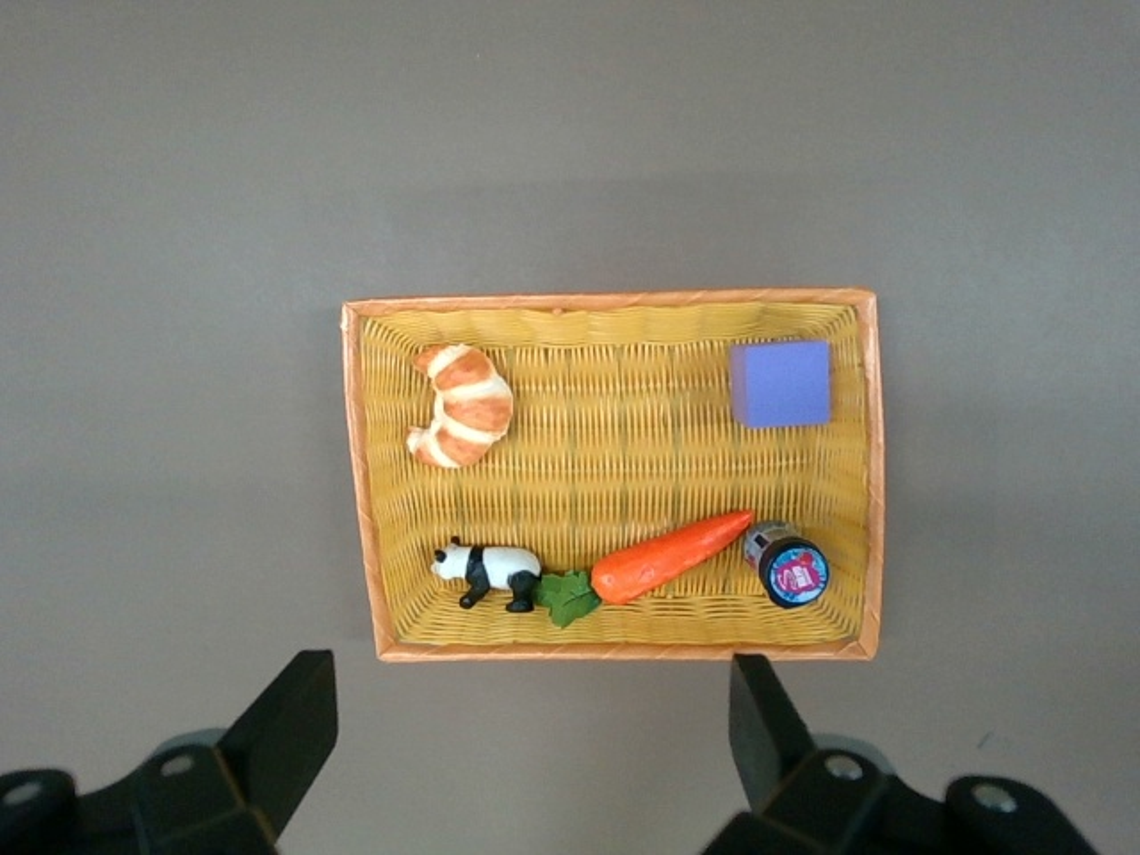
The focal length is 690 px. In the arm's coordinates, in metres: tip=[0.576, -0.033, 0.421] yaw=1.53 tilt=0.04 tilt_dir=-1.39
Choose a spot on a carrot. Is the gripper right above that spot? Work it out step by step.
Carrot: at (631, 570)
Going straight down, the gripper lands at: (584, 460)
Offset right in the image: about 0.038 m
Offset up in the image: about -0.088 m
Image right, in the arm's axes = (cos(yaw), sin(yaw)) = (cos(1.53), sin(1.53)) = (0.041, 0.999)
Image up, in the arm's axes = (-sin(yaw), cos(yaw)) = (-0.999, 0.041)
Move = offset right * image right + offset up * image up = 0.038 * (0.041, 0.999) + (-0.088) * (-0.999, 0.041) = (0.089, 0.034) m
New position = tip + move = (0.576, -0.033) + (0.089, 0.034) = (0.665, 0.001) m
Distance to move = sqrt(0.089^2 + 0.034^2) = 0.095 m
Lined up (within 0.02 m)? 0.095 >= 0.02, so no
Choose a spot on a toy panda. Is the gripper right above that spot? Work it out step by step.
Toy panda: at (508, 569)
Going straight down, the gripper lands at: (584, 460)
Offset right in the image: about -0.064 m
Offset up in the image: about -0.087 m
Image right, in the arm's axes = (cos(yaw), sin(yaw)) = (cos(1.53), sin(1.53)) = (0.041, 0.999)
Image up, in the arm's axes = (-sin(yaw), cos(yaw)) = (-0.999, 0.041)
Move = offset right * image right + offset up * image up = -0.064 * (0.041, 0.999) + (-0.087) * (-0.999, 0.041) = (0.084, -0.068) m
New position = tip + move = (0.576, -0.033) + (0.084, -0.068) = (0.660, -0.101) m
Distance to move = sqrt(0.084^2 + (-0.068)^2) = 0.108 m
Lined up (within 0.02 m)? 0.108 >= 0.02, so no
